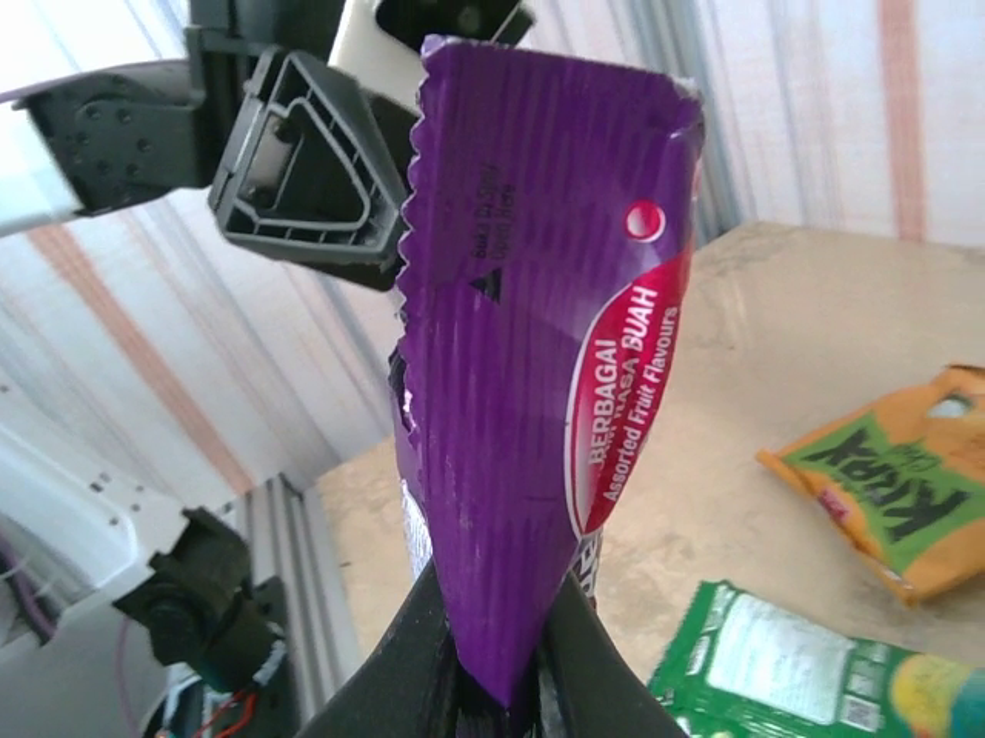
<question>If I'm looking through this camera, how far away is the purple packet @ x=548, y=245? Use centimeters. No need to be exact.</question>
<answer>7 cm</answer>
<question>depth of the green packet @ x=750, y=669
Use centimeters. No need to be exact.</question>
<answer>29 cm</answer>
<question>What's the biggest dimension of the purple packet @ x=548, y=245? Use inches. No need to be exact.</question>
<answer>3 in</answer>
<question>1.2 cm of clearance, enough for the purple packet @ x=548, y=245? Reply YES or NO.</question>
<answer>NO</answer>
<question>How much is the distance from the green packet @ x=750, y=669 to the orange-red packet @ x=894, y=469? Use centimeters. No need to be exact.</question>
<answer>19 cm</answer>
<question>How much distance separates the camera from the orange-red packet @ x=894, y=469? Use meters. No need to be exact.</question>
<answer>0.39 m</answer>
